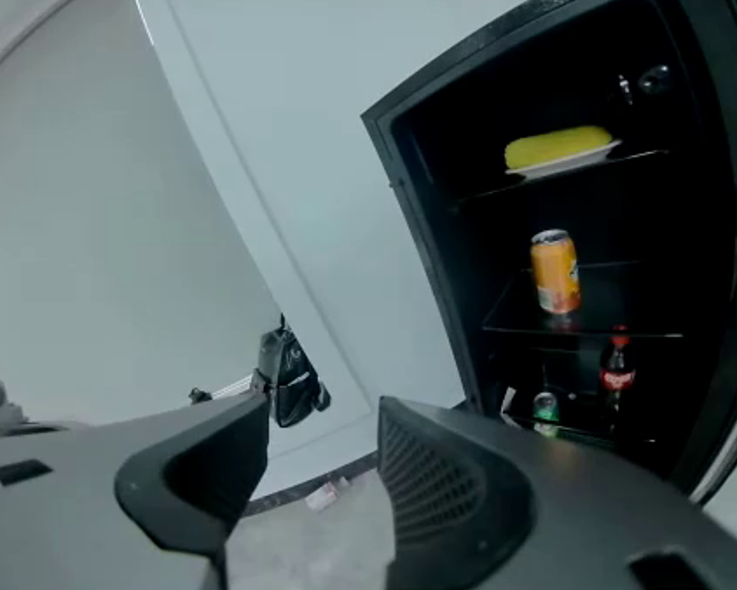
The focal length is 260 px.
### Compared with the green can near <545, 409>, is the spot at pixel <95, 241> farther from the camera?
Yes

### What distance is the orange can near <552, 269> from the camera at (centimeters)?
35.0

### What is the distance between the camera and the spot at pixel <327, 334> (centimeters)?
80.1

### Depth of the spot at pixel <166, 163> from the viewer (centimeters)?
69.5

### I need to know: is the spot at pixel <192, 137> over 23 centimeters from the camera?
Yes

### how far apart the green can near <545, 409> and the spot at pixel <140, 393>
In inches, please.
54.6

